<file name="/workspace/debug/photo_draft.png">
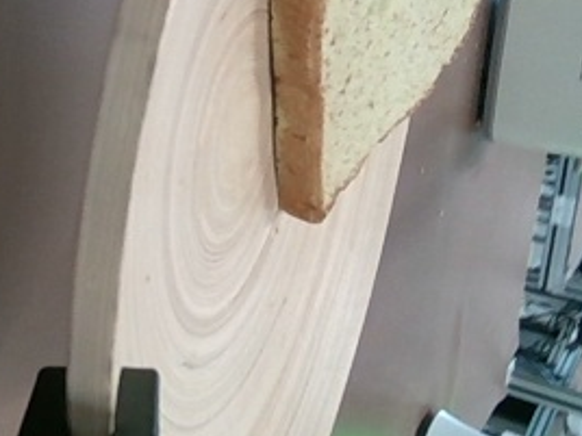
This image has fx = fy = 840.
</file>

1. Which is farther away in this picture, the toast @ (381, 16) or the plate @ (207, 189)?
The toast, by depth.
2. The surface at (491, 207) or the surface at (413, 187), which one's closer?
Going with the surface at (413, 187).
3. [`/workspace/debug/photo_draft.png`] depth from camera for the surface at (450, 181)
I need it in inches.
The camera is 44.6 inches from the surface at (450, 181).
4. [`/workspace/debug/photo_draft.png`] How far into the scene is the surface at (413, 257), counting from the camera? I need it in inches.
41.1 inches or so.
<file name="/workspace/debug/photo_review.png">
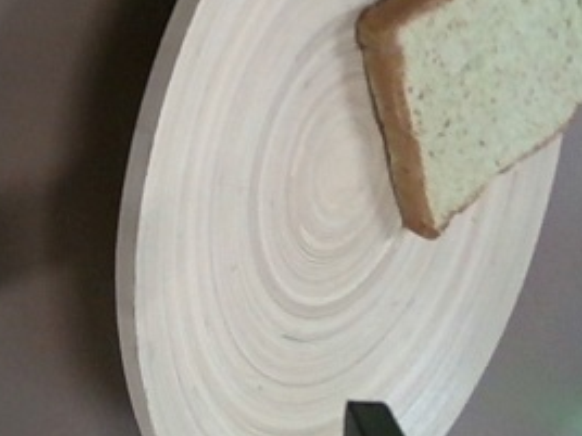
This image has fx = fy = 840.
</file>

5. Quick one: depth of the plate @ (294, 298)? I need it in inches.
About 13.9 inches.
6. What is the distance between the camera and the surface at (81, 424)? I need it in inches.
About 11.6 inches from the camera.
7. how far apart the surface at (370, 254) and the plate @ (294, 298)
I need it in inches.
My estimate is 2.3 inches.
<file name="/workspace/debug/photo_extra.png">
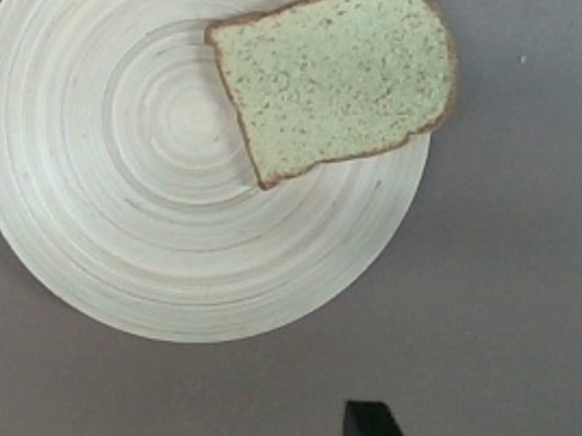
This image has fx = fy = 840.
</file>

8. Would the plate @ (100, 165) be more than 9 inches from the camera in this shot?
yes
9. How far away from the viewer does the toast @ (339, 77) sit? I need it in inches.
I'd say 21.4 inches.
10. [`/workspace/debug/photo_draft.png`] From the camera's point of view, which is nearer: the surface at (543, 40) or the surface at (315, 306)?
Pretty sure it's the surface at (315, 306).
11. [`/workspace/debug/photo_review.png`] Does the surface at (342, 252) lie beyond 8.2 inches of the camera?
yes
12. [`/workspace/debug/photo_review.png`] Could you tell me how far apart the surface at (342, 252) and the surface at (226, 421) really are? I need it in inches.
~3.9 inches
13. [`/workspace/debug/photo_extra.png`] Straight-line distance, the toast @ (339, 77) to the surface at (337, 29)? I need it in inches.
The distance is about 1.2 inches.
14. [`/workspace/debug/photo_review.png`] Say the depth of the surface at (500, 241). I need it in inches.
That's 18.0 inches.
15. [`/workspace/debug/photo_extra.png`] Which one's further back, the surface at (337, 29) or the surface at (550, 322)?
Probably the surface at (550, 322).
